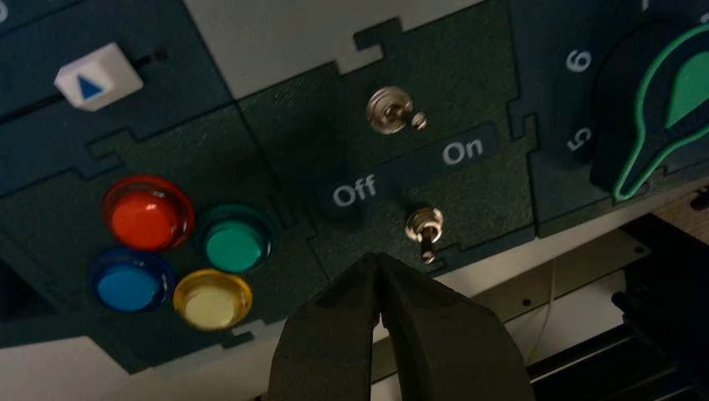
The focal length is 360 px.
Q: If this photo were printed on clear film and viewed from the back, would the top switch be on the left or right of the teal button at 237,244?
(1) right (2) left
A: 1
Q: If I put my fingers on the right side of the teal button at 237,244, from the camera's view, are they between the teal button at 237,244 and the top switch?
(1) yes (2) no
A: 2
